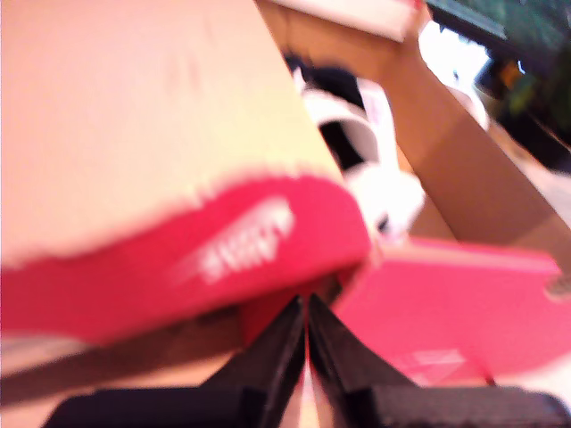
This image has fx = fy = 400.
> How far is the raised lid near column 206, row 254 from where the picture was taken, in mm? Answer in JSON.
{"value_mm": 92}
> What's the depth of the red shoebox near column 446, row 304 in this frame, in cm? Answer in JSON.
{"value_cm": 15.3}
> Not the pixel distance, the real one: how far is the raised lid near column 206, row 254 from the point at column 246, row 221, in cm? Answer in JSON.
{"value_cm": 1.3}
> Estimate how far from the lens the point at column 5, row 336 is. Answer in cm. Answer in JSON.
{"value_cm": 9.3}
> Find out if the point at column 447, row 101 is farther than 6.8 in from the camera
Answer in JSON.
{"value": true}
